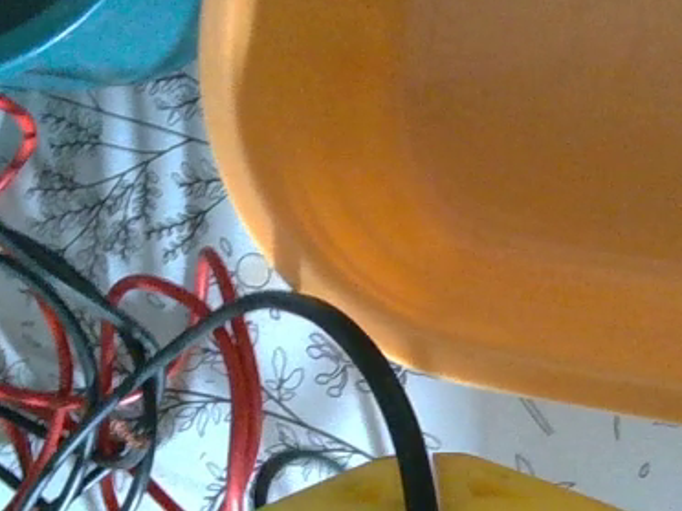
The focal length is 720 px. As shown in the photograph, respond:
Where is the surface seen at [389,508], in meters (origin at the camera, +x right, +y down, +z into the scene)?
(0.005, 0.026, 0.076)

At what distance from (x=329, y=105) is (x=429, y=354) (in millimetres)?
59

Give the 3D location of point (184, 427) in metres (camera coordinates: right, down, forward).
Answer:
(-0.039, 0.043, 0.188)

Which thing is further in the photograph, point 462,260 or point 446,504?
point 462,260

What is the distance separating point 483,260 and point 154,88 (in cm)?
9.5

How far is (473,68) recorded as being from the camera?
15.9 cm

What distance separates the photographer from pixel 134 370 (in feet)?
0.580

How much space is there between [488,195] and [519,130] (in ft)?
0.052

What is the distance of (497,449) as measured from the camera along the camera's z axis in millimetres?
167

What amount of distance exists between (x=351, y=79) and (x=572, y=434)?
0.310ft

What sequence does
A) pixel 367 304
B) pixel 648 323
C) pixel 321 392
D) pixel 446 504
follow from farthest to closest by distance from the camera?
1. pixel 321 392
2. pixel 648 323
3. pixel 367 304
4. pixel 446 504

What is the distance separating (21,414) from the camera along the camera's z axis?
0.635ft

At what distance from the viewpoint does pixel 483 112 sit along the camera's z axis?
15.8 centimetres

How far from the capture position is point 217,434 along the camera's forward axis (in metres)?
0.186

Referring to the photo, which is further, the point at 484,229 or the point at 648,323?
the point at 484,229

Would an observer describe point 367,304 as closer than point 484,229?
Yes

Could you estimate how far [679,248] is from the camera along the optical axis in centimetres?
14.7

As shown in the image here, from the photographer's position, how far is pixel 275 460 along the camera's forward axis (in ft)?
0.596

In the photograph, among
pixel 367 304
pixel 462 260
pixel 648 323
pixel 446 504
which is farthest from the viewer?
pixel 462 260

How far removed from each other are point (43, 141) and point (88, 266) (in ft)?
0.116

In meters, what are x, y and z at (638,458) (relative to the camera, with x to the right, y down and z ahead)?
(0.067, 0.046, 0.158)

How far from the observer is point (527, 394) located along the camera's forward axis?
101 millimetres

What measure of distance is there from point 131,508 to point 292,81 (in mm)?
119
